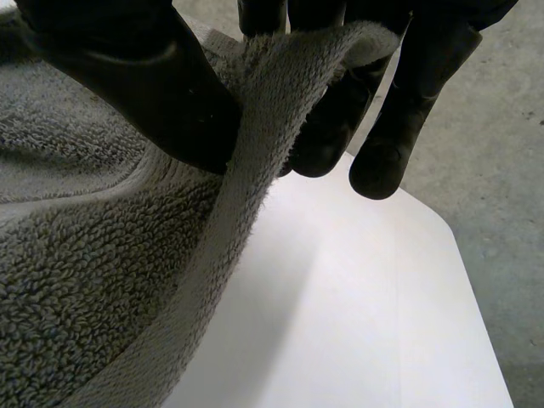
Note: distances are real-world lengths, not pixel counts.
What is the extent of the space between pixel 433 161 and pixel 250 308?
491mm

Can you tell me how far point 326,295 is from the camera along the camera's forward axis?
0.278 m

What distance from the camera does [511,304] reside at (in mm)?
651

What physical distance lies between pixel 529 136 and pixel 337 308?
1.570 feet

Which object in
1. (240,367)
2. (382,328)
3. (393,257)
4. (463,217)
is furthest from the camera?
(463,217)

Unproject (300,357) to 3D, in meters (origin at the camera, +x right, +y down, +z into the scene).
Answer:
(0.021, 0.102, 0.218)

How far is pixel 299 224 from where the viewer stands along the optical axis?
341mm

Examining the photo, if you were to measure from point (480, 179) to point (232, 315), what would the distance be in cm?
54.2

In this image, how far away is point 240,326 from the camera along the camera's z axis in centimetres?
21.1

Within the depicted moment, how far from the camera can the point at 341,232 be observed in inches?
14.62

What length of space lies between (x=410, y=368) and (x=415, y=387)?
15 mm

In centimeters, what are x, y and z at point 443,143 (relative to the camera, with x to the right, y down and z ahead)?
(29.8, -9.9, 57.0)

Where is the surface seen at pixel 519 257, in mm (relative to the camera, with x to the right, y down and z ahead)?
(461, 104, 609)

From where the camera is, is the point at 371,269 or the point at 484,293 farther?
the point at 484,293

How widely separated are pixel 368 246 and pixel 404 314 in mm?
86

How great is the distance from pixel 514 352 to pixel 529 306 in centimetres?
12.2

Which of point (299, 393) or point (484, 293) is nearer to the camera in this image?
point (299, 393)

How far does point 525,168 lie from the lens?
546 millimetres

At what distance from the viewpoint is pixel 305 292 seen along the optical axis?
0.267 meters

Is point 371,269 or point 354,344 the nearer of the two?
point 354,344

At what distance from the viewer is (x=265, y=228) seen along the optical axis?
1.009 feet

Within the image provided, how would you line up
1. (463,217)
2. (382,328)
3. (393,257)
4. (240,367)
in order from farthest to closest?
(463,217) → (393,257) → (382,328) → (240,367)

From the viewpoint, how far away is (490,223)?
0.601m
